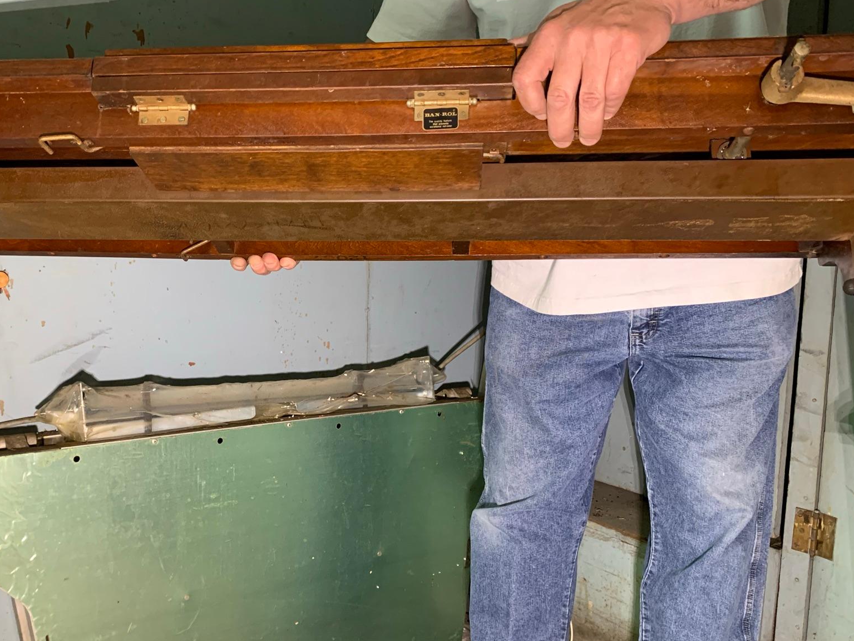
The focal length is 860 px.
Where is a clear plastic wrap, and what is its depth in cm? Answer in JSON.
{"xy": [231, 401], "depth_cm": 158.0}
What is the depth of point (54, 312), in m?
1.45
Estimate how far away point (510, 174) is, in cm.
90.9
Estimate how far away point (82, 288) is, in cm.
146.4
